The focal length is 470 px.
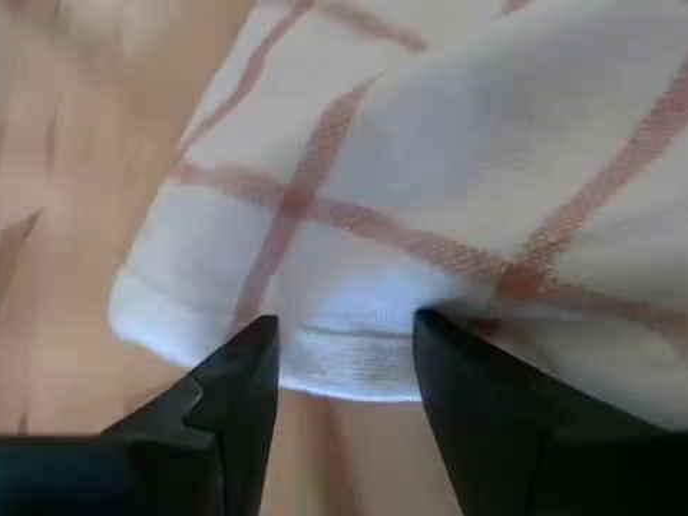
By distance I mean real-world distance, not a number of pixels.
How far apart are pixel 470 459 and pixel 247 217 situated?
0.265ft

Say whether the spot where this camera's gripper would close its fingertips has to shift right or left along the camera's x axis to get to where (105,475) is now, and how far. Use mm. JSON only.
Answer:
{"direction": "left", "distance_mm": 18}

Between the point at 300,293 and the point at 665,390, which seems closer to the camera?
the point at 665,390

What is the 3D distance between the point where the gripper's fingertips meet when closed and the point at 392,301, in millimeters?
13

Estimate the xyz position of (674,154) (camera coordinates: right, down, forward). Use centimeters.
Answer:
(6.7, -2.1, 10.0)

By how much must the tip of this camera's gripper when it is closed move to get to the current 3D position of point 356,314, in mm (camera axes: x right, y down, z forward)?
(2, -5, 2)

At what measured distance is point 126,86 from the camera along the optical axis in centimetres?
20.1

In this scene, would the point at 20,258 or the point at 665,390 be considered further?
the point at 20,258

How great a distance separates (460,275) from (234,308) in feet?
0.19

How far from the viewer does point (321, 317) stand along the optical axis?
114 mm

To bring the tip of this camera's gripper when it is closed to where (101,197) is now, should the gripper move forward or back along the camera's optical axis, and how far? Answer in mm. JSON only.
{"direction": "forward", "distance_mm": 69}

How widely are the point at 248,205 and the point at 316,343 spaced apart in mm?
42

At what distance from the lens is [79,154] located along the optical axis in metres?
0.20

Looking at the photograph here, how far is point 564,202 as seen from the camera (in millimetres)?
103

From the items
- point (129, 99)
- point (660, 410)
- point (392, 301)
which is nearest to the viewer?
point (660, 410)

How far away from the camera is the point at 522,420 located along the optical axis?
2.55 inches

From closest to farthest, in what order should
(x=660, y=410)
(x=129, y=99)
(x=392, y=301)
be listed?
1. (x=660, y=410)
2. (x=392, y=301)
3. (x=129, y=99)

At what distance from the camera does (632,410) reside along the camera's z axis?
0.290 ft

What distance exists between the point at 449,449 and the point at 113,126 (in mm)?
185

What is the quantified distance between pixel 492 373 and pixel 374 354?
0.129 feet

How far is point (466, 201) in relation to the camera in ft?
0.36

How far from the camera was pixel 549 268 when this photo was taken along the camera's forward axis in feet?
0.32

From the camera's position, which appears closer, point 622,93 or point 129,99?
point 622,93

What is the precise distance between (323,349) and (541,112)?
0.07m

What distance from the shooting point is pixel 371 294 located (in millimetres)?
110

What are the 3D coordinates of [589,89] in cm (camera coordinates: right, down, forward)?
(5.5, -3.8, 10.9)

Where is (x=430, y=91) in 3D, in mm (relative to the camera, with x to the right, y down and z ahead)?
(21, -41, 116)
